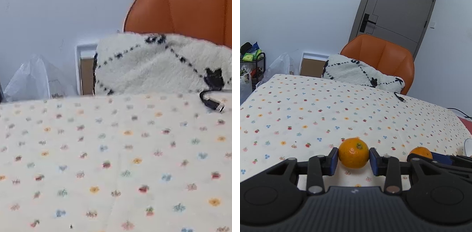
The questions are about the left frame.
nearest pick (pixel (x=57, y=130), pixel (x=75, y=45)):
Pixel (x=57, y=130).
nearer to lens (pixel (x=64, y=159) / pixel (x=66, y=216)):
Pixel (x=66, y=216).
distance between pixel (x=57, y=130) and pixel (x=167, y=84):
16.4 in.
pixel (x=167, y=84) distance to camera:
28.3 in.
